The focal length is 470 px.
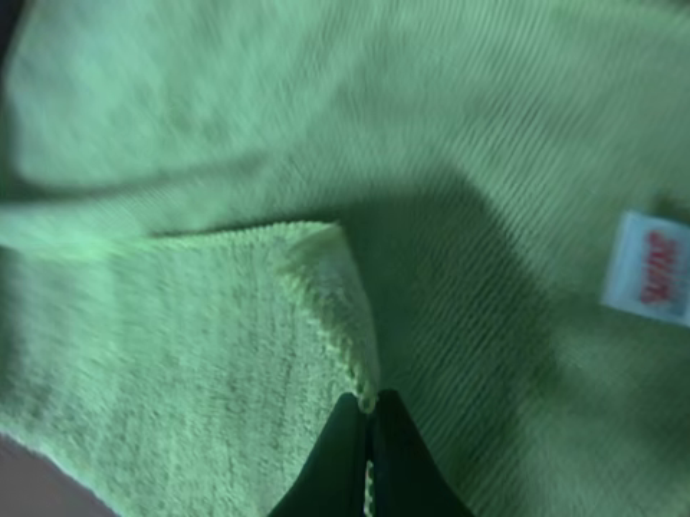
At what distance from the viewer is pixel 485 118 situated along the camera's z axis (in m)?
0.12

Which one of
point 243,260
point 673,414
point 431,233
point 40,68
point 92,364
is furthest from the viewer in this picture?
point 40,68

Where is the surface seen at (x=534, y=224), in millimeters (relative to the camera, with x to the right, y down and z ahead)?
(47, -8, 115)

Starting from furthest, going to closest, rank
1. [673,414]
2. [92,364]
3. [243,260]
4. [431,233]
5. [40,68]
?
[40,68]
[92,364]
[243,260]
[431,233]
[673,414]

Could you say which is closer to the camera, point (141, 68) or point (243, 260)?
point (243, 260)

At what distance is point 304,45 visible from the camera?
5.81 inches

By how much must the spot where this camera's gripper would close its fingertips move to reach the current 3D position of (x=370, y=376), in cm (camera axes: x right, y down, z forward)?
(0.4, -0.3, 2.7)

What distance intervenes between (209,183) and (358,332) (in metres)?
0.07

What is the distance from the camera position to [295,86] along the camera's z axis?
0.15 meters

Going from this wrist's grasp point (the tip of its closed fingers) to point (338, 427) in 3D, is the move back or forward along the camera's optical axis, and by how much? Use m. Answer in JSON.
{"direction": "back", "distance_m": 0.019}

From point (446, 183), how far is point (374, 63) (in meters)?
0.04

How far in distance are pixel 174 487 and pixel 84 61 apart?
169 mm

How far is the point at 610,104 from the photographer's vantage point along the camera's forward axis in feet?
0.36

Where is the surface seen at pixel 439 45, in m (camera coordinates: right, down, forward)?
(0.026, -0.059, 0.128)

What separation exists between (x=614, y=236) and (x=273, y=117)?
4.12 inches

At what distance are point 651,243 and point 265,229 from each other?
0.11 m

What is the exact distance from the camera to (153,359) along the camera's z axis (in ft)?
0.54

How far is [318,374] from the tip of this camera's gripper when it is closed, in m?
0.04

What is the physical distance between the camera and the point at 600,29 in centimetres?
11.1

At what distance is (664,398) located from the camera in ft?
0.33

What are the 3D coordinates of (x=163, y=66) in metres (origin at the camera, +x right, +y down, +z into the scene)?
(-0.067, -0.071, 0.173)

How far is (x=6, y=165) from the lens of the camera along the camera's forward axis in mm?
211

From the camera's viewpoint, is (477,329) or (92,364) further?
(92,364)

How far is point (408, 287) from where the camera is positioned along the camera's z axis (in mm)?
130

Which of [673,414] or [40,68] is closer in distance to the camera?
[673,414]

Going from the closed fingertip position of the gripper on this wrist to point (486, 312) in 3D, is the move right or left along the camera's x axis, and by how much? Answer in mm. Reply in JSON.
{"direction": "right", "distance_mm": 34}
